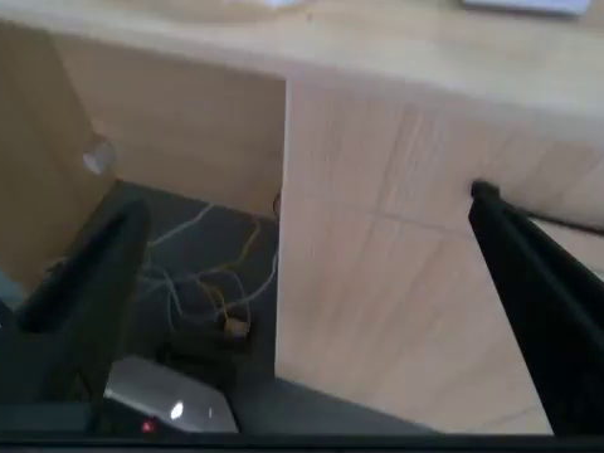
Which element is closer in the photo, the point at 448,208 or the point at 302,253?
the point at 448,208

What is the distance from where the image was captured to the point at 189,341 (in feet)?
3.677

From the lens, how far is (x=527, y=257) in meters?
0.099

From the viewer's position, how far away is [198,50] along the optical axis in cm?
29.3

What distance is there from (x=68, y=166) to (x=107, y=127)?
17.4 centimetres

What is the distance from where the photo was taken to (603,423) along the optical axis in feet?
0.245

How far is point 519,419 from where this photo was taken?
0.930 m

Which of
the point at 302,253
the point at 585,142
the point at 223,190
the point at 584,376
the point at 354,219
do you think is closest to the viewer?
the point at 584,376

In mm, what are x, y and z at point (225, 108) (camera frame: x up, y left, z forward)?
(305, 200, 1060)

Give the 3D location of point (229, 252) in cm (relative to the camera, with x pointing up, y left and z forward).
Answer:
(-8.4, 22.8, 127.2)

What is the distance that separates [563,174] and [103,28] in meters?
0.361

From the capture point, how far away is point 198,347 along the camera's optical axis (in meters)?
1.106

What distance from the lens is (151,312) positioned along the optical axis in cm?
118.8

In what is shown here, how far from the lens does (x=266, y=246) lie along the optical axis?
1.282 metres

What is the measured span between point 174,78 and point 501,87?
35.70 inches

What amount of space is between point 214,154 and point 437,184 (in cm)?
97.9

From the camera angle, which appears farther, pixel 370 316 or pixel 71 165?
pixel 71 165
